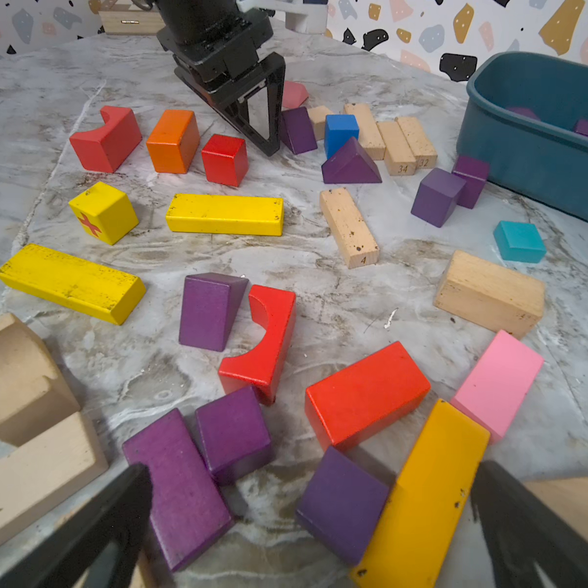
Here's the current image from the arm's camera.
1. How much left-right adjustment before the fingers are lined up with the purple bar near column 473, row 170? Use a full sentence.
The lateral offset of the purple bar near column 473, row 170 from the gripper fingertips is 136 mm to the right.
2. sideways and vertical correction to aim the gripper at the purple brick near column 342, row 503? Use a full sentence.
The lateral and vertical move bringing the gripper in line with the purple brick near column 342, row 503 is 10 mm to the right and 44 mm down.
3. With depth held fixed, what translation aligns the gripper with the purple block near column 191, row 519? Use a full sentence.
In the wrist camera view, aligning the jaws with the purple block near column 191, row 519 takes a move of 53 mm to the left and 57 mm down.
